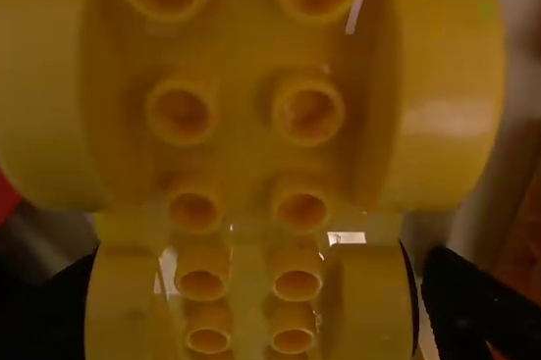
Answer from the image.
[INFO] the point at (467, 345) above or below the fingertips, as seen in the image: below
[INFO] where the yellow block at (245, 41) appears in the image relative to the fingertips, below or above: above
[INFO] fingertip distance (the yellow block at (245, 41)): 6.3cm
